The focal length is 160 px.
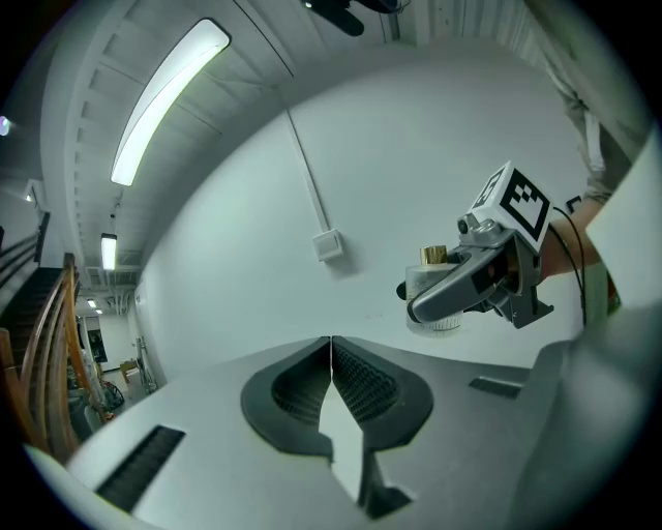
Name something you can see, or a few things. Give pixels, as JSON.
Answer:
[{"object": "jar", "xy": [422, 277]}]

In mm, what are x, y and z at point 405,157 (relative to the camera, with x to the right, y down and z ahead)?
(269, -379, 468)

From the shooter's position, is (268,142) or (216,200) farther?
(216,200)

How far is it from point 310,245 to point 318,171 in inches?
12.13

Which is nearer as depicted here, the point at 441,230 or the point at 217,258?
the point at 441,230

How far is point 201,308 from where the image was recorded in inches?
33.13

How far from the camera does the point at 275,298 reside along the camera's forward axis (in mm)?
624

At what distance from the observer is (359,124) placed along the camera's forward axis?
0.526 m

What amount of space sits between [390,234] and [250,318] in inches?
27.62

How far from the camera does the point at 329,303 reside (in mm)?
543

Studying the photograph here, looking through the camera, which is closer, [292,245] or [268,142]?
[292,245]

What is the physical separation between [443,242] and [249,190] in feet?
2.858

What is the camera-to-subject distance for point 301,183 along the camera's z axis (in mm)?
599

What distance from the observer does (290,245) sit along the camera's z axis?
1.990 ft

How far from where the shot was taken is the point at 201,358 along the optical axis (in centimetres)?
87.0

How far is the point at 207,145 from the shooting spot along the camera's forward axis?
93.4 cm

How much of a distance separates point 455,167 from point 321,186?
502 millimetres

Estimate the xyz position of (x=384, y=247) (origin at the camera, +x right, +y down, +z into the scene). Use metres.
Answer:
(0.172, -0.050, 0.489)
